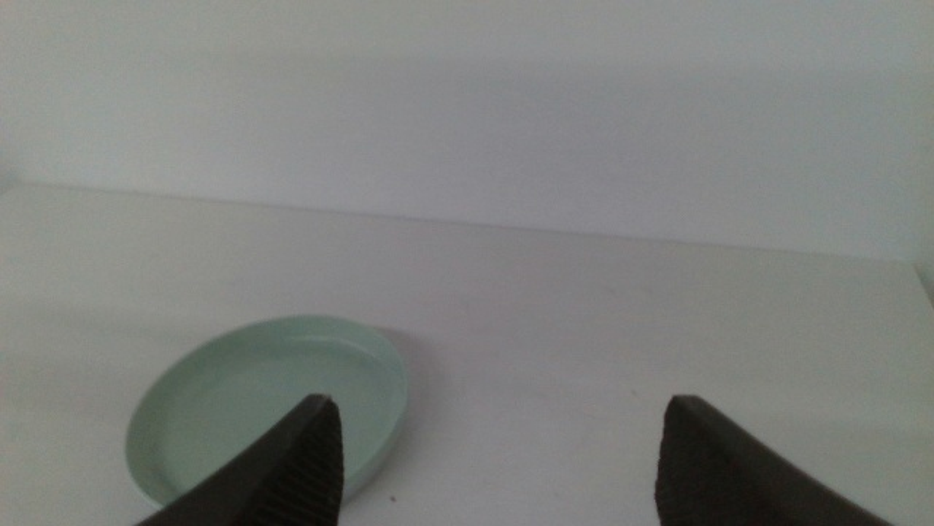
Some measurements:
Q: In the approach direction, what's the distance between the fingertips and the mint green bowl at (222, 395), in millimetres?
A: 333
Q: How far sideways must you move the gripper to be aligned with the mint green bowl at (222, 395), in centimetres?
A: 19.0 left
